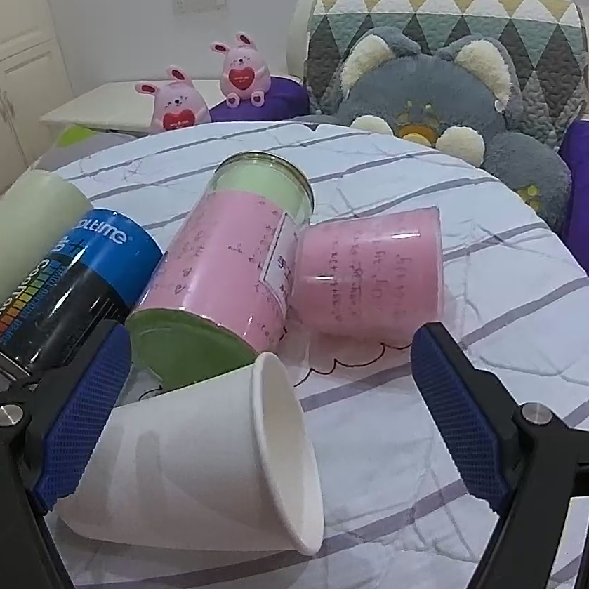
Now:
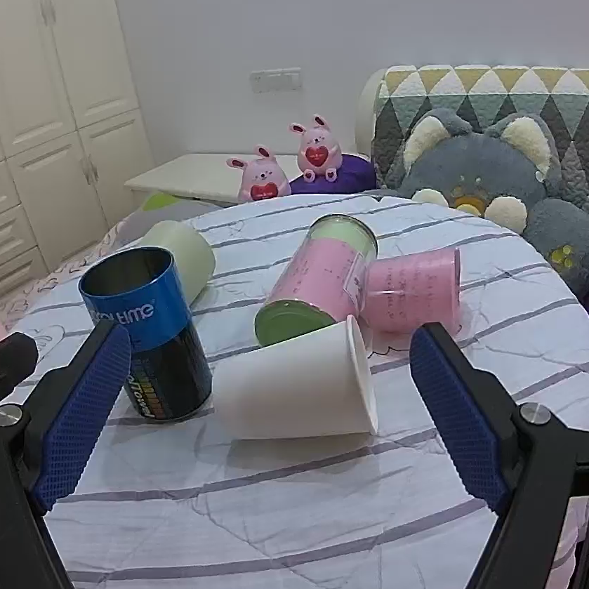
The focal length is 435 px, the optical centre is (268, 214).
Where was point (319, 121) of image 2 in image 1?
[244, 39]
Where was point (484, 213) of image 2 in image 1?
[436, 145]
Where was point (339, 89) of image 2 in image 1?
[269, 7]
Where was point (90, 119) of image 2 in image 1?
[4, 53]
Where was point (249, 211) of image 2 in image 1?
[152, 146]
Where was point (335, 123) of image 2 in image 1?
[262, 42]
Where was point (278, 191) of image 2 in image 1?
[195, 119]
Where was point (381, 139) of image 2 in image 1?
[315, 59]
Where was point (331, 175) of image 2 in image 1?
[257, 99]
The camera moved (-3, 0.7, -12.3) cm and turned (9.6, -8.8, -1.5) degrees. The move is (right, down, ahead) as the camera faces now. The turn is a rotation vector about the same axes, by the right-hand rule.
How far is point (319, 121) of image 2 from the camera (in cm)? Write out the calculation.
Same point in image 1: (244, 39)
Lens distortion: too large to triangulate
Depth by eye ≈ 109.8 cm
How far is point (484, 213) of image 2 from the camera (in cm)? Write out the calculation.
Same point in image 1: (436, 145)
Lens distortion: too large to triangulate
Depth by eye ≈ 85.0 cm
